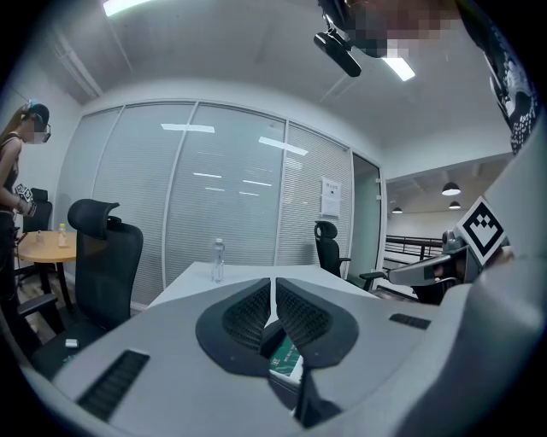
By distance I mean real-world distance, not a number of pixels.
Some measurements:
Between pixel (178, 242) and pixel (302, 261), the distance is 128 cm.
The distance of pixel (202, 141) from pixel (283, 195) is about 100 cm.
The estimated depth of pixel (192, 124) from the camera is 105 cm.
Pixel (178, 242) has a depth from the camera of 101 cm.
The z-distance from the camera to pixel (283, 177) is 133 cm.
